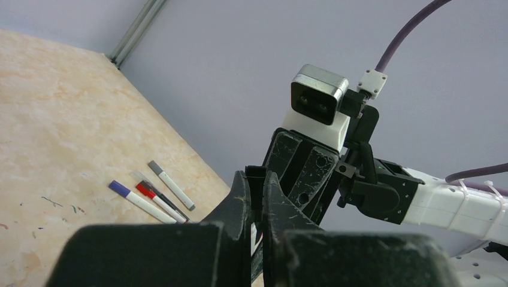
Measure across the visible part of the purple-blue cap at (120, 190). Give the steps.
Physical span ≈ 3.0 cm
Edges: (110, 183), (127, 194)
Span in the image = √((127 − 110)² + (194 − 183)²) = 20 px
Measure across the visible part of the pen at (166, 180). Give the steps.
Physical span ≈ 12.3 cm
Edges: (149, 161), (193, 209)
Span in the image = √((193 − 149)² + (209 − 161)²) = 65 px
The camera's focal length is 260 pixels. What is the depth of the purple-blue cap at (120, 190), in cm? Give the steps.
Depth = focal length × physical span / span in the image = 260 × 3.0 / 20 = 39.0 cm
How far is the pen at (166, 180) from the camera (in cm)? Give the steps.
Depth = focal length × physical span / span in the image = 260 × 12.3 / 65 = 49.2 cm
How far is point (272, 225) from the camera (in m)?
0.07
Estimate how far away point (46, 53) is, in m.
0.52
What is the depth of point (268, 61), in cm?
67.6
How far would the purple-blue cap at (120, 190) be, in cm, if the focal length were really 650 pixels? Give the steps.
Depth = focal length × physical span / span in the image = 650 × 3.0 / 20 = 97.5 cm
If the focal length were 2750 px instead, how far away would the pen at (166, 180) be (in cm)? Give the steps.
Depth = focal length × physical span / span in the image = 2750 × 12.3 / 65 = 520.4 cm
